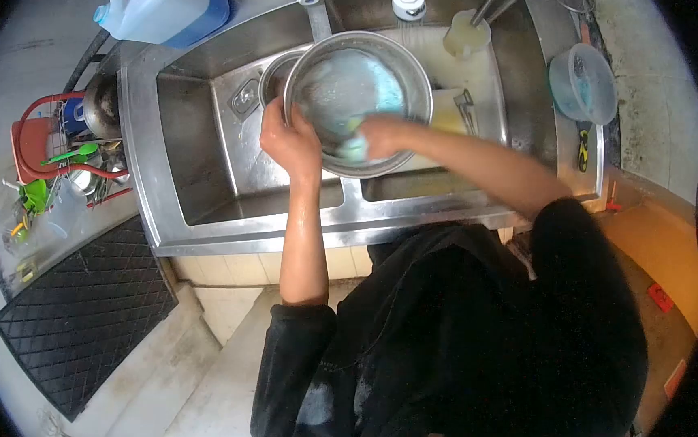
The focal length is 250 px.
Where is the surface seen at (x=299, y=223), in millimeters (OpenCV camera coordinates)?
(-73, 8, 361)

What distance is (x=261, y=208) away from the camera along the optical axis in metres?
0.896

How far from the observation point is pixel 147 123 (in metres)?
0.538

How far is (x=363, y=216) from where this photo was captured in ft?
1.792

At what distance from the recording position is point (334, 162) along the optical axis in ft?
1.318

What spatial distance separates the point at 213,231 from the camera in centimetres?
63.4

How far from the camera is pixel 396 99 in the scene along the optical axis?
1.496ft

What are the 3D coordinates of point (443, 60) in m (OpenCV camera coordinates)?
(0.321, -0.518, 0.661)

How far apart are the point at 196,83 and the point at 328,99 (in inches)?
22.77

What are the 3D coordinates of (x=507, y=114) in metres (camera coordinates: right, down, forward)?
(0.531, -0.339, 0.646)

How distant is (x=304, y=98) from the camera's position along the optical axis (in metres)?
0.435

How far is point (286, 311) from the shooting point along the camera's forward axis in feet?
1.159

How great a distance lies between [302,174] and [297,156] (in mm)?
28

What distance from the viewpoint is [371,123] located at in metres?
0.396

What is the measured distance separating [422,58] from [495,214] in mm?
565

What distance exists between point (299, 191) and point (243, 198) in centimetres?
64.3
